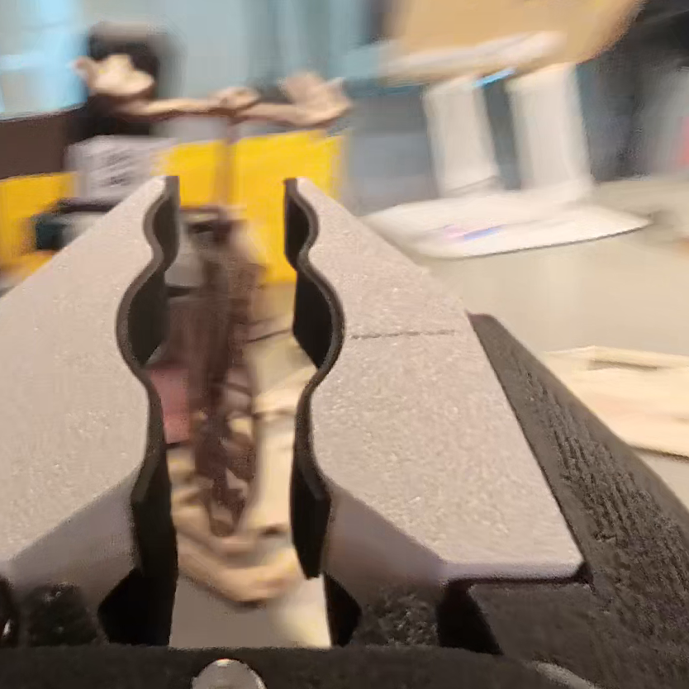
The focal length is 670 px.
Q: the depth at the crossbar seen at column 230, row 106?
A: 7.2 inches.
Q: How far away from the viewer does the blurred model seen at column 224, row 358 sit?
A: 7.0 inches.
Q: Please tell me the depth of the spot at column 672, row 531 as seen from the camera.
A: 3.0 inches.
